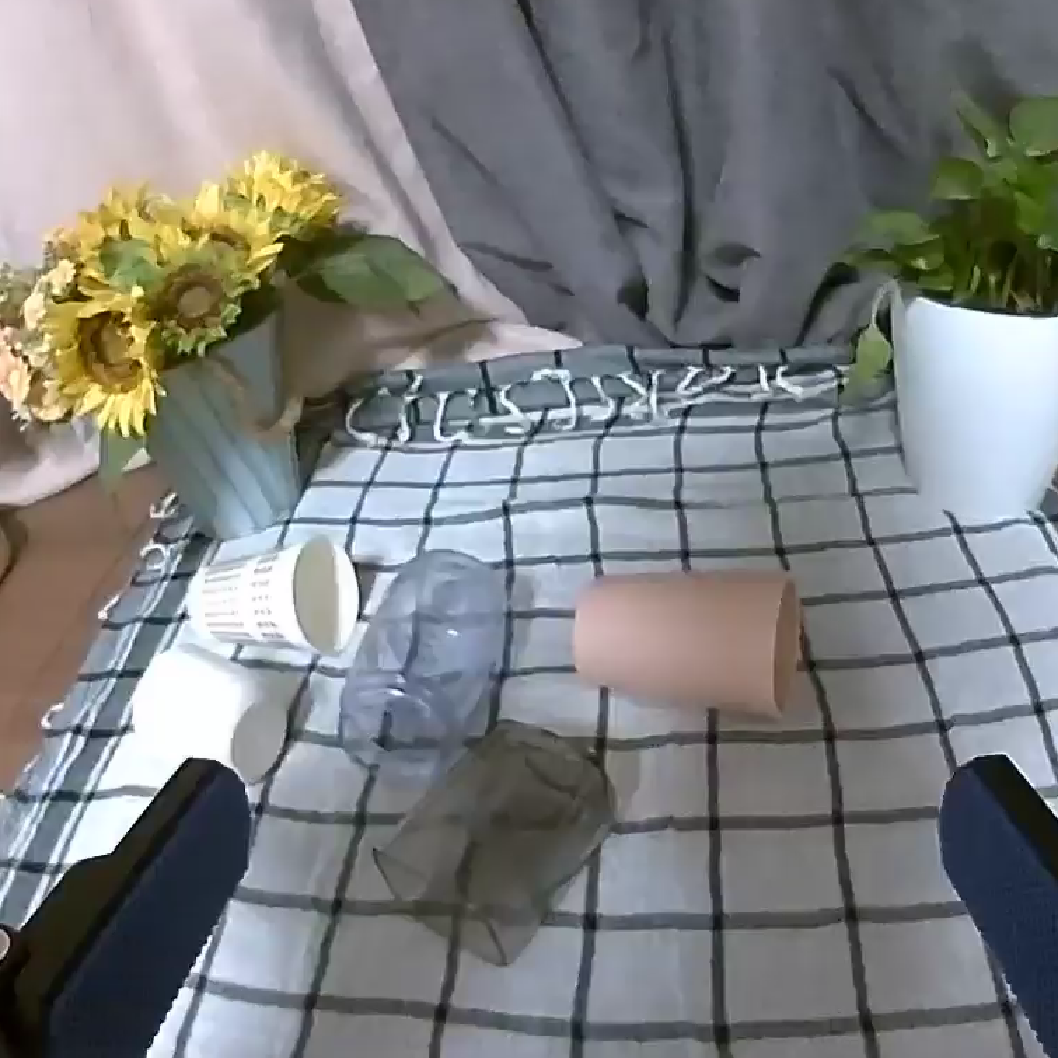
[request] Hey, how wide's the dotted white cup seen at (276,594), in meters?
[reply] roughly 0.061 meters
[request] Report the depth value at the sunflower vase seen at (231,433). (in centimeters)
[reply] roughly 57.9 centimeters
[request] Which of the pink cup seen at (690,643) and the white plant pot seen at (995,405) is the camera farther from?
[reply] the white plant pot
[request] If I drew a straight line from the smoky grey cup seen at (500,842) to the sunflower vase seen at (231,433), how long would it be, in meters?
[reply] roughly 0.361 meters
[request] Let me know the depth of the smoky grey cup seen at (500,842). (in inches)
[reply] roughly 15.1 inches
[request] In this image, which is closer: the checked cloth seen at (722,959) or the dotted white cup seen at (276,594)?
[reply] the checked cloth
